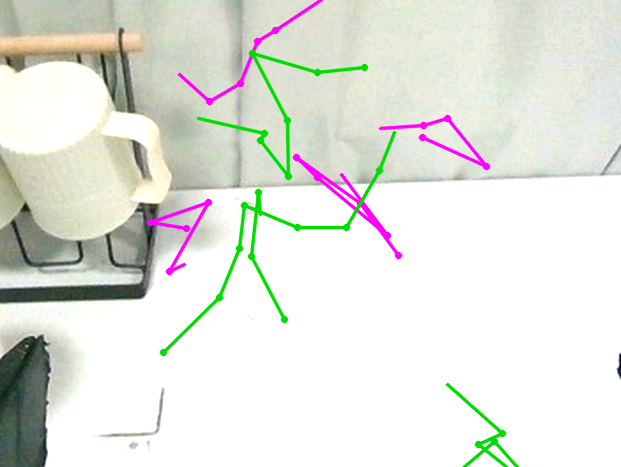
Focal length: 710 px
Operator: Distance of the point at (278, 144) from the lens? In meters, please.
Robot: 0.587
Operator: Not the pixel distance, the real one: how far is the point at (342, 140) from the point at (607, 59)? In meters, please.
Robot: 0.215
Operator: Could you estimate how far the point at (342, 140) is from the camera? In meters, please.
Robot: 0.588
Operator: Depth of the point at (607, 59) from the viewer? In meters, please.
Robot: 0.559
